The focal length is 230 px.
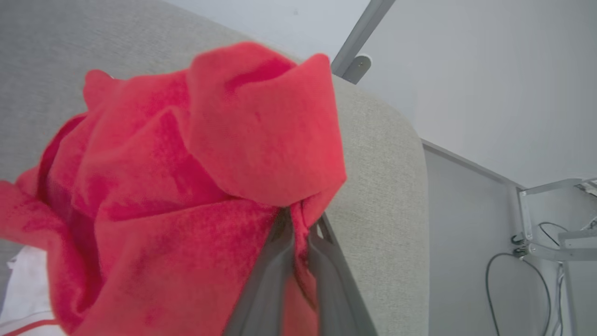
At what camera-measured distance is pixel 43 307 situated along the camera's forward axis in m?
0.14

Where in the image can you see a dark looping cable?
(486, 280)

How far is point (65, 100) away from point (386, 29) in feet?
1.80

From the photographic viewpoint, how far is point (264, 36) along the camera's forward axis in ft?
1.47

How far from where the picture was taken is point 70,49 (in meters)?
0.20

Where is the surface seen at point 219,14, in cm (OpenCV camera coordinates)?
(-14.3, -27.9, 41.9)

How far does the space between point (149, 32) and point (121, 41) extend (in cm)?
3.2

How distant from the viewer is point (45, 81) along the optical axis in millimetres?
185

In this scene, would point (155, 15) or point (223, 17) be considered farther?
point (223, 17)

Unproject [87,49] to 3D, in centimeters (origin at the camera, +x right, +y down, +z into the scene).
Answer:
(-19.7, -11.1, 21.0)

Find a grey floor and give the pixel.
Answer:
[462, 242]

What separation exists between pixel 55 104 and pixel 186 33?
0.15 m

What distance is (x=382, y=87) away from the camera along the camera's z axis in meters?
0.64

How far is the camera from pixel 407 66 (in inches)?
22.52

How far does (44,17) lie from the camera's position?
8.10 inches

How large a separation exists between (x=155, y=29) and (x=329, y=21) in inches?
11.22

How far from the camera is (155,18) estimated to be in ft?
0.84
